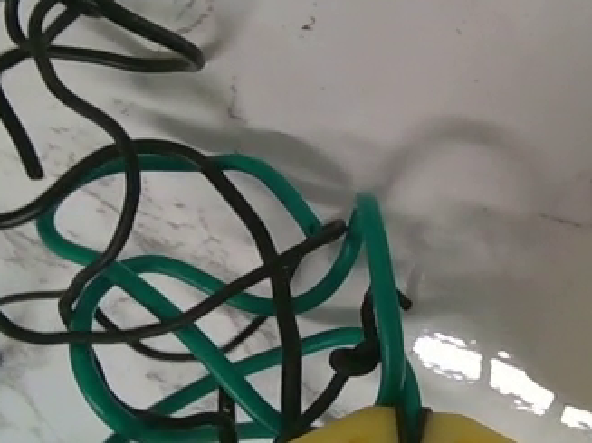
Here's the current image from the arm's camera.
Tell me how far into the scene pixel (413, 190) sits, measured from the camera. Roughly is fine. approximately 111 millimetres
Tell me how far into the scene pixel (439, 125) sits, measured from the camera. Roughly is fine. approximately 106 millimetres
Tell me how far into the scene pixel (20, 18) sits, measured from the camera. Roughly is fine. approximately 164 millimetres
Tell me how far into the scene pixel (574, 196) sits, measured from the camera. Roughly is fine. approximately 95 millimetres
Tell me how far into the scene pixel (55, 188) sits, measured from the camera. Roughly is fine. approximately 159 millimetres
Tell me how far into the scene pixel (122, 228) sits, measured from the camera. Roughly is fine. approximately 144 millimetres
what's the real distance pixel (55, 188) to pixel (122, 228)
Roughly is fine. approximately 25 millimetres
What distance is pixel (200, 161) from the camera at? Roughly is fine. approximately 135 millimetres
